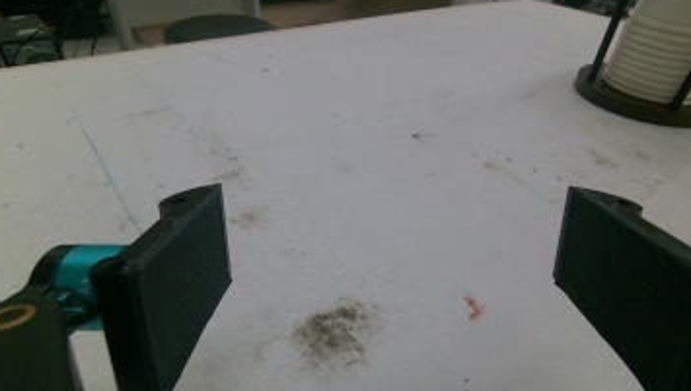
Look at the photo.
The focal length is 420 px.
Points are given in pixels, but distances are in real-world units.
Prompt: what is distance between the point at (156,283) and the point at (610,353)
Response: 15.3 centimetres

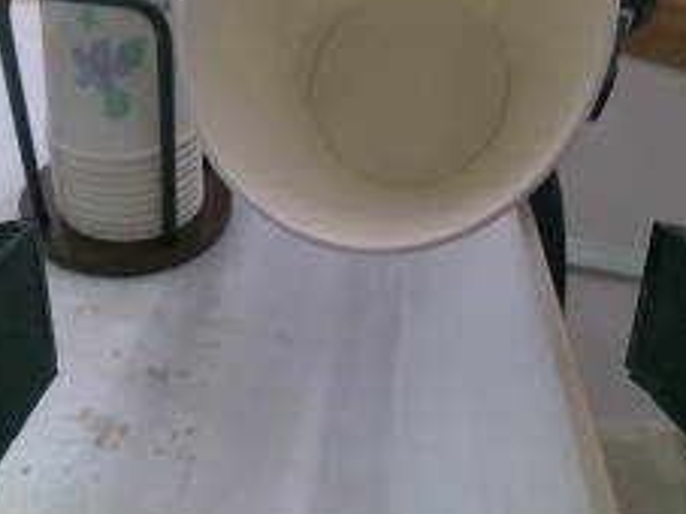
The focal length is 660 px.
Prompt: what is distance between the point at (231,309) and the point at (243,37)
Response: 17.9 centimetres

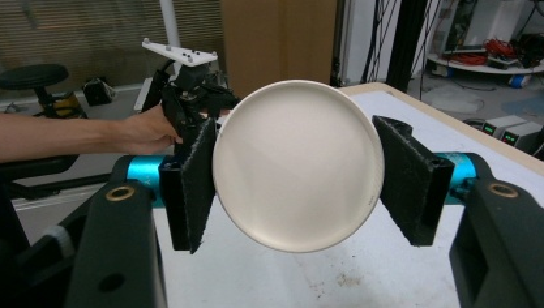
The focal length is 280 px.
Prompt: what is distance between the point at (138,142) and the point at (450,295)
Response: 39.5 centimetres

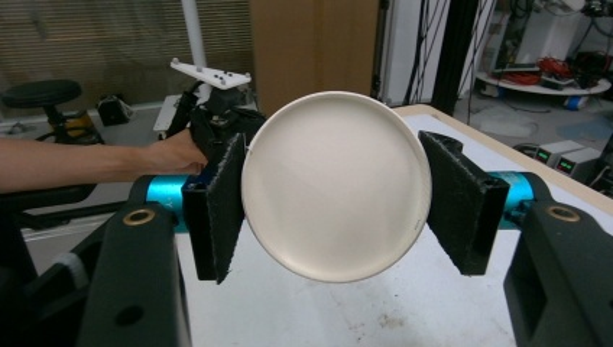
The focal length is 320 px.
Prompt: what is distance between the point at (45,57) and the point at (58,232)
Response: 156.4 centimetres

